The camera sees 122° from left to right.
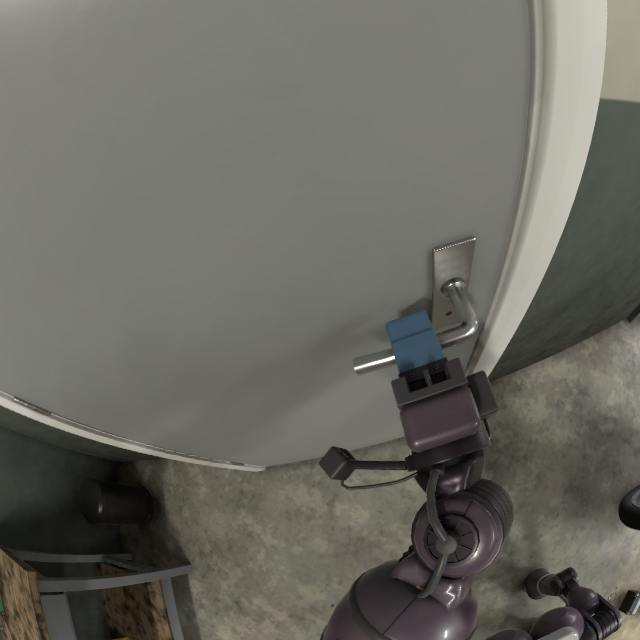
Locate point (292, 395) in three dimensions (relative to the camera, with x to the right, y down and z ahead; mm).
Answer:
(-44, 120, 467)

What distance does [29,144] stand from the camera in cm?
9.2

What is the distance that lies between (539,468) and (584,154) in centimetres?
123.6

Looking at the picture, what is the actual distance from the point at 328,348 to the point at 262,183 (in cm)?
22.5

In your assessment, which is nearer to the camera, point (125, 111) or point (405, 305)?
point (125, 111)

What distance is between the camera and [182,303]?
0.24 metres

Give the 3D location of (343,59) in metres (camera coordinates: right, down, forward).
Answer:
(0.011, -0.127, 0.107)

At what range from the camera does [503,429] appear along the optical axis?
101.1 centimetres

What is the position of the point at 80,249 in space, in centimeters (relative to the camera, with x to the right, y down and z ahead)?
(-17.4, -5.1, 16.5)

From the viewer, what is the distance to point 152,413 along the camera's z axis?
1.499 feet

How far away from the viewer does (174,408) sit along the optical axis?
17.59 inches

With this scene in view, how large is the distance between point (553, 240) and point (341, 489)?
3.876 ft

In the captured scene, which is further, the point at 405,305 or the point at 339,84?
the point at 405,305

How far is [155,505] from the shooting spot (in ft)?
4.17

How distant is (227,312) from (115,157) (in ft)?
0.54

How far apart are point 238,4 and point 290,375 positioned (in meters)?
0.39

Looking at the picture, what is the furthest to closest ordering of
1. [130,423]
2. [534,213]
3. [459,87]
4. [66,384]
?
[130,423]
[66,384]
[534,213]
[459,87]

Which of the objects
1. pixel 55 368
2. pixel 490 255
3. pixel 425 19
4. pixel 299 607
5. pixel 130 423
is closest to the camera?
pixel 425 19

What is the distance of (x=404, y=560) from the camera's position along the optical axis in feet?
0.56

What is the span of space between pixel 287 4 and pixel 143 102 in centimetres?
8.4

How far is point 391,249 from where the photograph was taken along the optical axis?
9.04 inches

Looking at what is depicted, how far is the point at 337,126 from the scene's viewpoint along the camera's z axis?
140 mm

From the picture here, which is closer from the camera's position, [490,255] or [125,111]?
[125,111]
